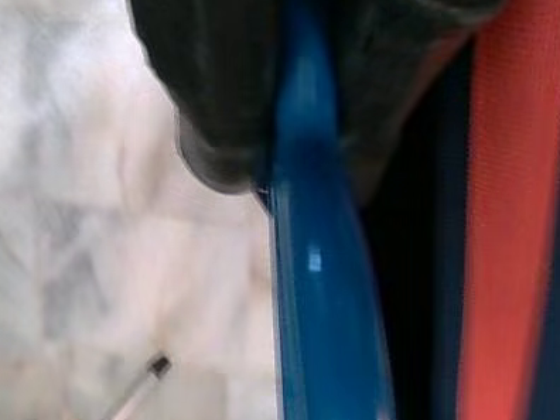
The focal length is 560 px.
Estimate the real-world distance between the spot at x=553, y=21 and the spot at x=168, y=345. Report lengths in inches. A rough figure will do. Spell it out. thirty-six inches
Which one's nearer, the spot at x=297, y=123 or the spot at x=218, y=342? the spot at x=297, y=123
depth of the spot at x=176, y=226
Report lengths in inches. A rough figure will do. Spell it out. thirty-four inches
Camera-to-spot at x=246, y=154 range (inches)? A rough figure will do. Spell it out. three inches
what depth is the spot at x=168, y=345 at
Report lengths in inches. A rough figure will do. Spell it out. thirty-seven inches
